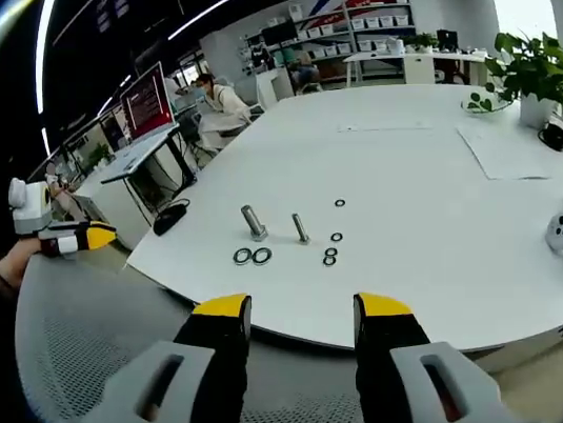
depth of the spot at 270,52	387.2 cm
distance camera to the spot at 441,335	17.7 cm
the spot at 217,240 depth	44.0 cm
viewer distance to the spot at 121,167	62.4 cm
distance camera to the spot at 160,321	32.4 cm
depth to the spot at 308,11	397.7 cm
